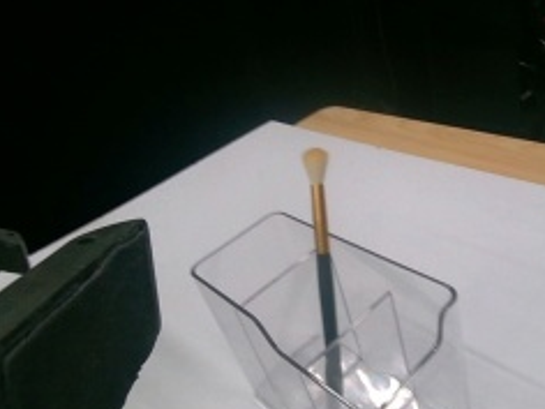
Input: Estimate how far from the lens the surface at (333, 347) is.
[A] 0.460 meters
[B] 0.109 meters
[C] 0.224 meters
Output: C
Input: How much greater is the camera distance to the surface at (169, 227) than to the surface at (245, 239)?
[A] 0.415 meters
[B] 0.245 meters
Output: B
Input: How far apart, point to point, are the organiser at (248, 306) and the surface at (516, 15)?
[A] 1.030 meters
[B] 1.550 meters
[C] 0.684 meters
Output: B
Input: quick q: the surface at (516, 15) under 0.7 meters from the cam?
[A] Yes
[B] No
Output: B
